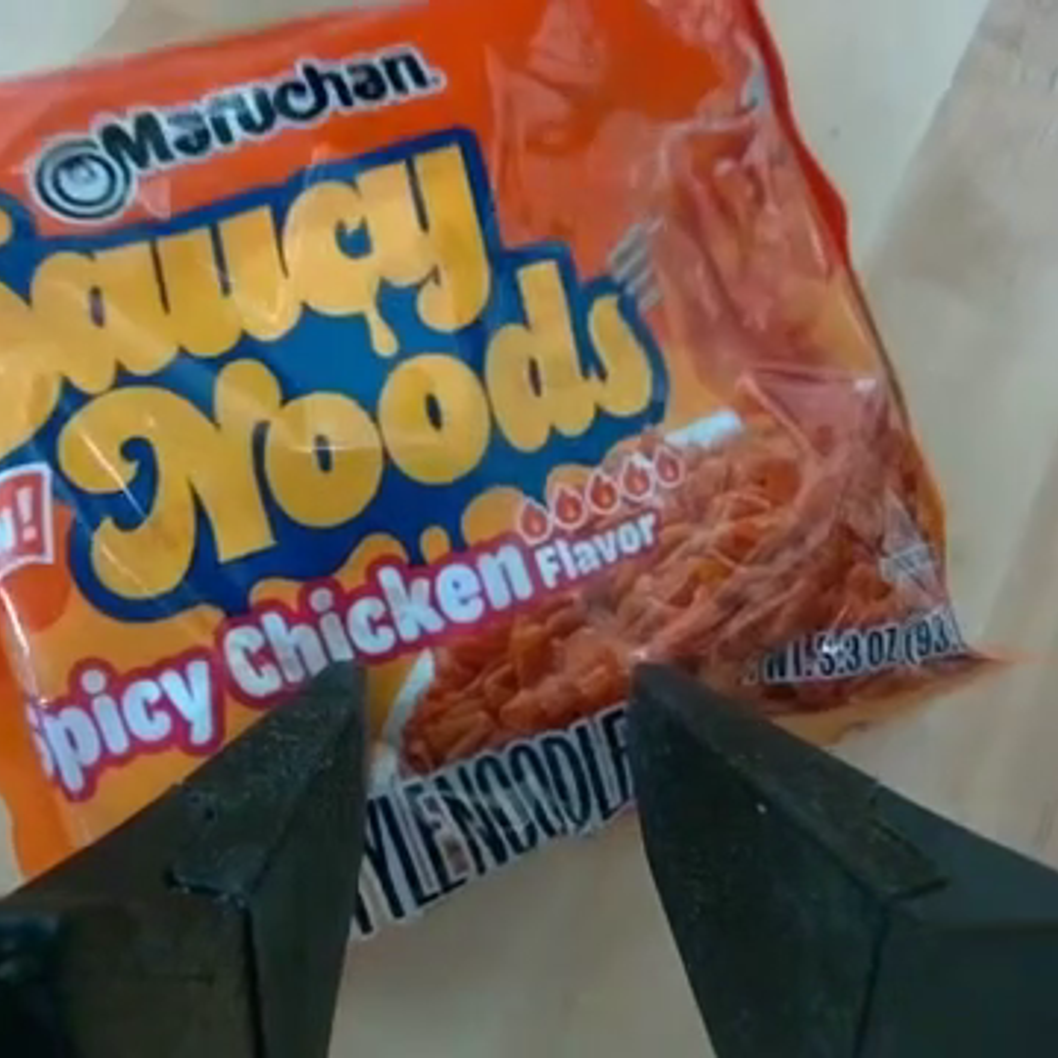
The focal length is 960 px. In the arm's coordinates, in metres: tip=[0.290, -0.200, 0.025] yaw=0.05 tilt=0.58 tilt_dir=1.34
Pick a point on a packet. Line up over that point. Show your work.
Packet: at (357, 348)
Where the gripper would land: (501, 703)
Offset right in the image ≈ -0.018 m
Offset up in the image ≈ 0.039 m
Image right, in the arm's axes = (cos(yaw), sin(yaw)) = (cos(0.05), sin(0.05)) = (0.999, 0.050)
Image up, in the arm's axes = (-sin(yaw), cos(yaw)) = (-0.050, 0.999)
Move = offset right × image right + offset up × image up = -0.018 × (0.999, 0.050) + 0.039 × (-0.050, 0.999) = (-0.020, 0.038) m
Target = tip + move = (0.290, -0.200) + (-0.020, 0.038) = (0.270, -0.162) m
Length of the move = √((-0.020)² + 0.038²) = 0.043 m
Lined up to begin with (within 0.02 m)? 0.043 ≥ 0.02, so no
